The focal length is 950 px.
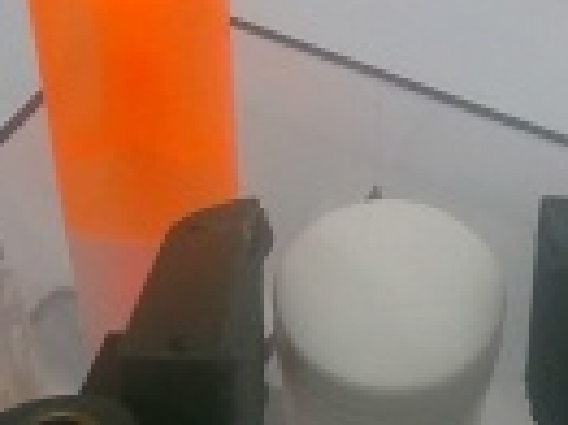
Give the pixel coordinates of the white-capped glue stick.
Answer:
(383, 396)

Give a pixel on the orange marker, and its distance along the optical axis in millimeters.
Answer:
(132, 119), 123 millimeters

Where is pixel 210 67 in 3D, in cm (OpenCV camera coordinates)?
(-0.9, -1.8, 12.3)

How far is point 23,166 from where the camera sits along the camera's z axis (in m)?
0.132

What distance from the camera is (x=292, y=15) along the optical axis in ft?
0.936

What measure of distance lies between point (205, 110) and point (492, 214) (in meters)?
0.039

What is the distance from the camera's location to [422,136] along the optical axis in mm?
123

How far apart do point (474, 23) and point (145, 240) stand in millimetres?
183

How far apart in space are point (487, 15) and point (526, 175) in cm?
17.5

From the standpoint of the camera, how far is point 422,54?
0.271 meters

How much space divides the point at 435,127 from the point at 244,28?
29mm

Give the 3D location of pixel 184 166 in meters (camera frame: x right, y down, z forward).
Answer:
(-0.013, -0.006, 0.126)

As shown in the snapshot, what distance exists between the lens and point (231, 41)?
0.127 m

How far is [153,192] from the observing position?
0.124 m

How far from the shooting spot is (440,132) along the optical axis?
0.121 metres

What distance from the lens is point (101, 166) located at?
0.126 metres
